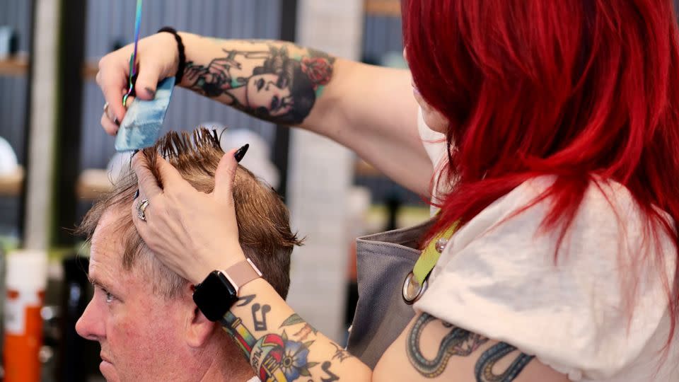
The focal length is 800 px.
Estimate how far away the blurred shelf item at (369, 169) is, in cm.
374.4
